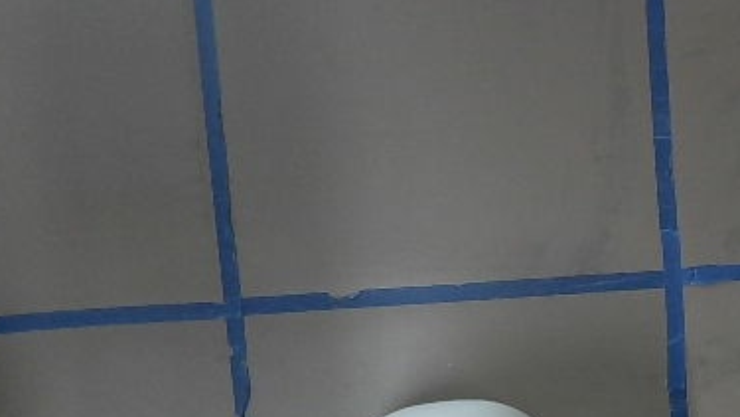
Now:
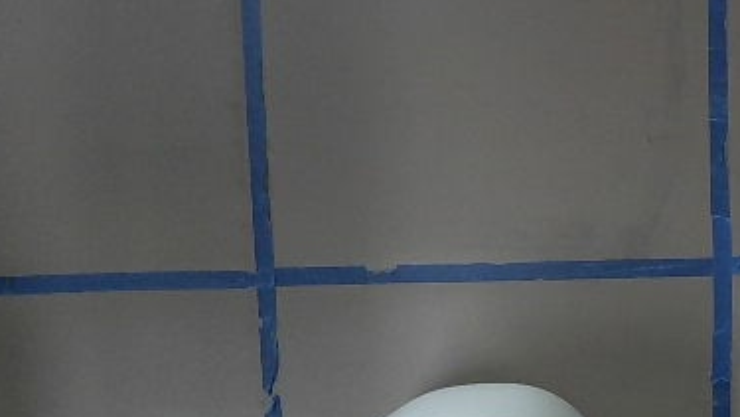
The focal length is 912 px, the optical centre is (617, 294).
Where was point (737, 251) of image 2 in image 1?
[686, 263]
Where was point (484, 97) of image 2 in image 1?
[435, 125]
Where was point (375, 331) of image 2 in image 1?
[341, 354]
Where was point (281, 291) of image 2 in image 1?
[248, 320]
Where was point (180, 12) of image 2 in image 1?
[139, 56]
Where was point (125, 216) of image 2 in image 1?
[96, 254]
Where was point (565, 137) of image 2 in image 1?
[515, 160]
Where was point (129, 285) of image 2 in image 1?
[102, 320]
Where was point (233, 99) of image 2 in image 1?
[194, 137]
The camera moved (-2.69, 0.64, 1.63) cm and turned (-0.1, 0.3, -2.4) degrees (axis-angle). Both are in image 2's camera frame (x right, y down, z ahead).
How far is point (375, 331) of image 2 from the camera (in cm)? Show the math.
Same point in image 1: (341, 354)
Lens distortion: small
Without the rotation = (341, 354) rotated by (0.1, -0.3, 2.4) degrees = (334, 341)
Shift in x = 334 − 375 = -41 px
Pixels from centre = 334 − 617 = -283 px
Depth = (focal length × move right − pixels from centre × move ahead) ÷ shift = (912 × (-2.69) − (-283) × 1.63) ÷ (-41) = (-2453.28 − (-461.29)) ÷ (-41) = -1991.99 ÷ (-41) = 48.6 cm
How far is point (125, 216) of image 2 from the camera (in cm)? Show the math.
Same point in image 1: (96, 254)
Lens distortion: small
Without the rotation = (96, 254) rotated by (0.1, -0.3, 2.4) degrees = (92, 230)
Shift in x = 92 − 125 = -33 px
Pixels from centre = 92 − 617 = -525 px
Depth = (focal length × move right − pixels from centre × move ahead) ÷ shift = (912 × (-2.69) − (-525) × 1.63) ÷ (-33) = (-2453.28 − (-855.75)) ÷ (-33) = -1597.53 ÷ (-33) = 48.4 cm
